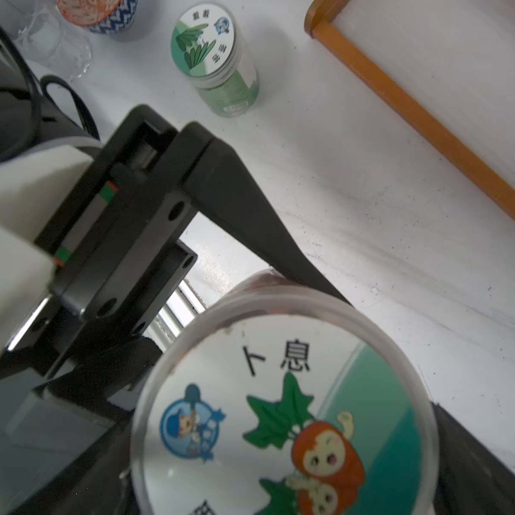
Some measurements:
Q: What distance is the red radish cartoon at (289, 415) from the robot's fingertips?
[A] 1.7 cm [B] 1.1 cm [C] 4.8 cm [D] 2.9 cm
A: D
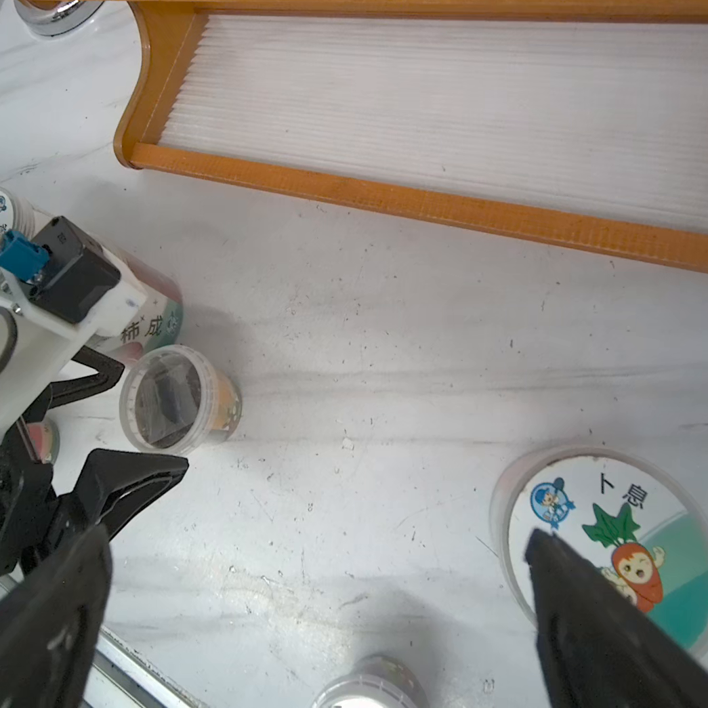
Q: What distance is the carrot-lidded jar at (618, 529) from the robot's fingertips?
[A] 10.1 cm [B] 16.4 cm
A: B
